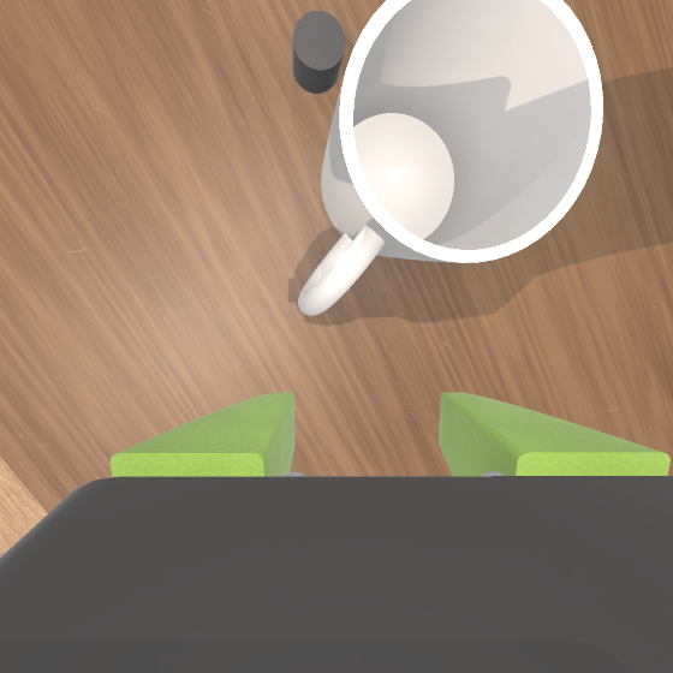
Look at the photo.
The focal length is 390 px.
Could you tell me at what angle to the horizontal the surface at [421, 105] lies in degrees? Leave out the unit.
88

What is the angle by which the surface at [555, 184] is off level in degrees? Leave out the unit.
90

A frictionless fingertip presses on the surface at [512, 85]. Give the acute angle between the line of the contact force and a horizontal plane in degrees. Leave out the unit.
1

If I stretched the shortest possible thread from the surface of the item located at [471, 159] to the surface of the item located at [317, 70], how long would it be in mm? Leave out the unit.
17

